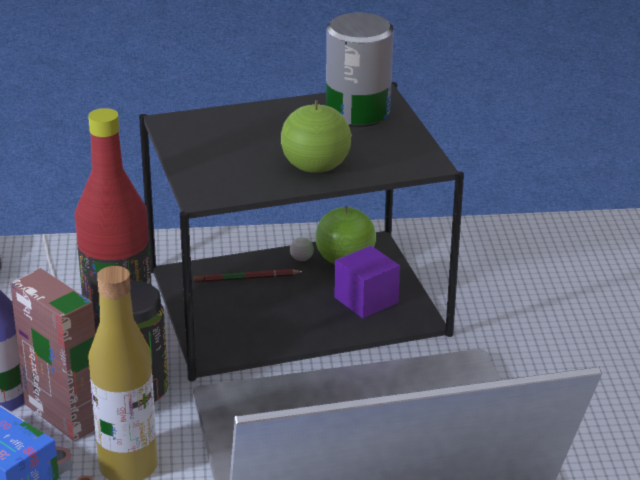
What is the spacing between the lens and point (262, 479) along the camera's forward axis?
4.584 ft

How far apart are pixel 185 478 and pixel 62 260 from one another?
437 millimetres

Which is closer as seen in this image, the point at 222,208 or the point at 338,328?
the point at 222,208

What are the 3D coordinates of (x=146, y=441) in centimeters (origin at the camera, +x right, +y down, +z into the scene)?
(-17.2, 20.0, 152.1)

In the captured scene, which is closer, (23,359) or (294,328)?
(23,359)

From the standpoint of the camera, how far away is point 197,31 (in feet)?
14.06

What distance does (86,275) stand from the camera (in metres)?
1.63

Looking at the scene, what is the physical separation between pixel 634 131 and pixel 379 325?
220.3 centimetres

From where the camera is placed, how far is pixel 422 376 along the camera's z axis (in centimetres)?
166.8

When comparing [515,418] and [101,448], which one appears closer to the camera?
[515,418]

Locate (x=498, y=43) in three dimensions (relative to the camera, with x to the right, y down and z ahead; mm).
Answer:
(493, -542, 4232)

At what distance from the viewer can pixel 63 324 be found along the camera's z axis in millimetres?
1510

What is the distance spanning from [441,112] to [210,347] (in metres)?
2.25

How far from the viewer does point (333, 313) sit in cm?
177.5

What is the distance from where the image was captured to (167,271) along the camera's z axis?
184.6 centimetres

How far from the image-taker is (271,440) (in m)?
1.34

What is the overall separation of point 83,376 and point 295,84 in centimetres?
251.8
